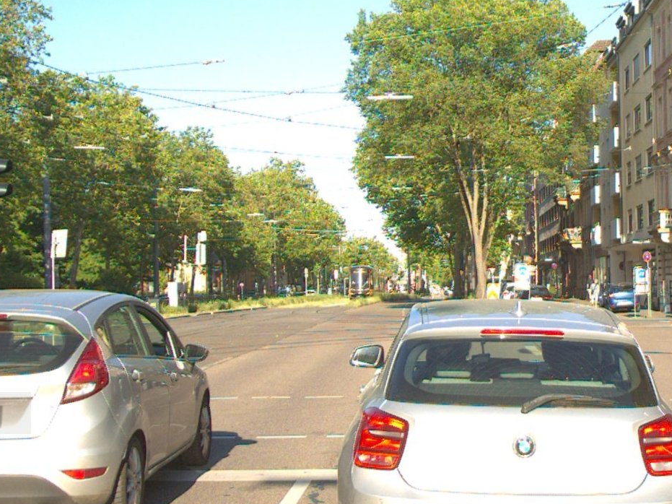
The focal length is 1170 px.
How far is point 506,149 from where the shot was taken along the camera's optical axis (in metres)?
65.2

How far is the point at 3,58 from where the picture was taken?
219ft

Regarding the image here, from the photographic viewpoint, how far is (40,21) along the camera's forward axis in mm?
61329

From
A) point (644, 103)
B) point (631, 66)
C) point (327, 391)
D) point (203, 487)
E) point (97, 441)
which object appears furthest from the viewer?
point (631, 66)

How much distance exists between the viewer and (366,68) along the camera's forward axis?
213 ft

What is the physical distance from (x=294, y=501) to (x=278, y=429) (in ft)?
13.2

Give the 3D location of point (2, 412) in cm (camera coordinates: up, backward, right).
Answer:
(-88, -699, -190)

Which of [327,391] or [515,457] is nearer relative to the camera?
[515,457]

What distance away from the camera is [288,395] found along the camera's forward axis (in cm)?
1602

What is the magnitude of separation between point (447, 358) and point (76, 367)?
2.60 meters

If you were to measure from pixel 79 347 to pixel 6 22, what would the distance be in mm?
58371

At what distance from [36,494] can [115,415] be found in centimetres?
67

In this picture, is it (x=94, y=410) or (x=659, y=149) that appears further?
(x=659, y=149)

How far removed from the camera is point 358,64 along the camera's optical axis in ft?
212

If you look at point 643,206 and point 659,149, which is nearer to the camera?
point 659,149

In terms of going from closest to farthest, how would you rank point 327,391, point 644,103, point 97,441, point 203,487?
point 97,441 < point 203,487 < point 327,391 < point 644,103

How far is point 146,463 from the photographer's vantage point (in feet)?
25.7

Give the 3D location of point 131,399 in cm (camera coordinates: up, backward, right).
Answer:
(-87, -739, -125)

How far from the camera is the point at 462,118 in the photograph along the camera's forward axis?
201 feet

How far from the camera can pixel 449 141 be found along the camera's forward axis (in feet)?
224

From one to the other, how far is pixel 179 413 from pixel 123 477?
5.00ft

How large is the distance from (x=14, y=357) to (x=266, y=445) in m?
3.40

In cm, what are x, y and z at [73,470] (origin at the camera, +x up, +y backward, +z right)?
(-117, -676, -146)
